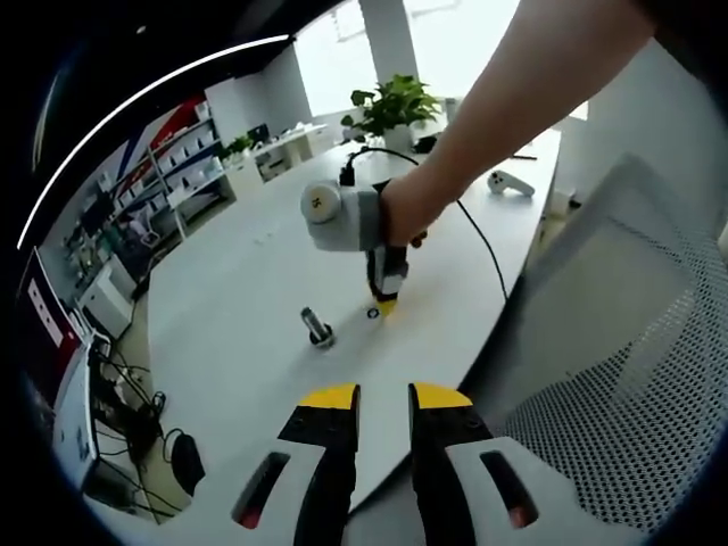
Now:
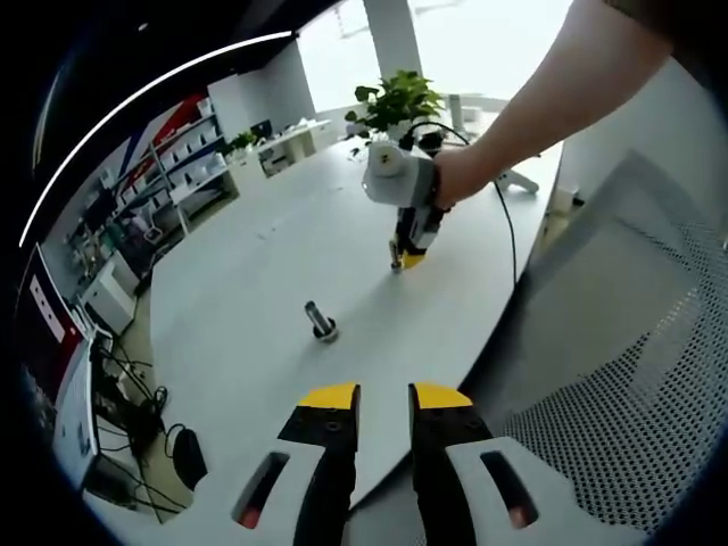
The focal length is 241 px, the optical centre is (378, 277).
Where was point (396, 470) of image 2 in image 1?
[396, 471]
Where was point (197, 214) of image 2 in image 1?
[194, 218]
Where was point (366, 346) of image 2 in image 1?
[363, 351]
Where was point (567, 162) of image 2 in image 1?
[563, 163]
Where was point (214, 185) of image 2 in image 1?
[211, 190]
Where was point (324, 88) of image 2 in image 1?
[321, 92]
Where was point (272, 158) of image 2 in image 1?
[269, 163]
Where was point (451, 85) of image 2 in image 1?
[447, 89]
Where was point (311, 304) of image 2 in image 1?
[307, 310]
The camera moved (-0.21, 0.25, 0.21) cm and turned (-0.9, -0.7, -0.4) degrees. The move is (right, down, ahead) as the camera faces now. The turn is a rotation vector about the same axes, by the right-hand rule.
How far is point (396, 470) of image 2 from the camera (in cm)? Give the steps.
In image 1: (396, 471)
Lens distortion: too large to triangulate
Depth ≈ 20.2 cm
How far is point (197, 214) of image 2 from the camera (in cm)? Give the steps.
In image 1: (194, 218)
Lens distortion: too large to triangulate
Depth ≈ 418.0 cm
